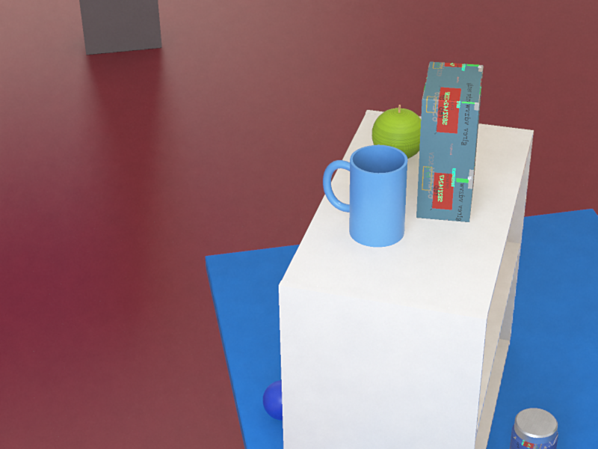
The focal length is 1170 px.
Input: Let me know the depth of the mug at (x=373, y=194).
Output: 1.3 meters
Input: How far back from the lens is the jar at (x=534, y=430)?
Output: 1.5 meters
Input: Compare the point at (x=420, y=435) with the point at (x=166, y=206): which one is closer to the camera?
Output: the point at (x=420, y=435)
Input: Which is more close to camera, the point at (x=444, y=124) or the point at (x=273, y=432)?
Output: the point at (x=444, y=124)
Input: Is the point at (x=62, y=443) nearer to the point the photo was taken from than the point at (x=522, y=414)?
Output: no
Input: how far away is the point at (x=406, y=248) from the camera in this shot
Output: 1.4 meters
